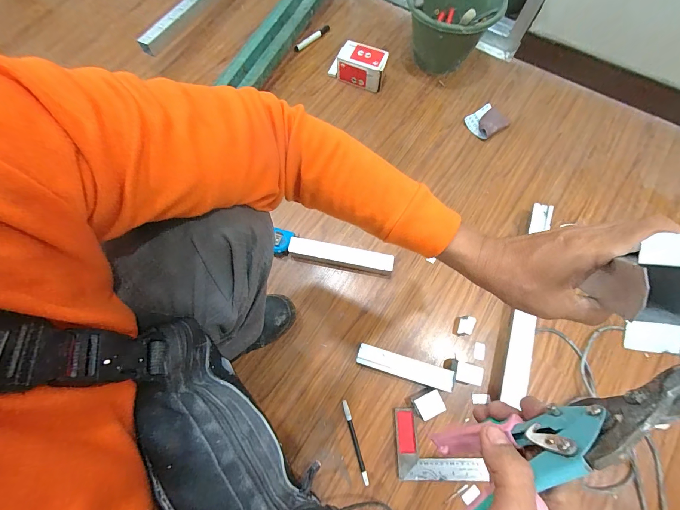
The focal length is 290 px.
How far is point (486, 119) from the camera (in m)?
0.815
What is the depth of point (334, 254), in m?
0.669
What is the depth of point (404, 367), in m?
0.589
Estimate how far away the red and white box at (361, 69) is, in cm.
86.2
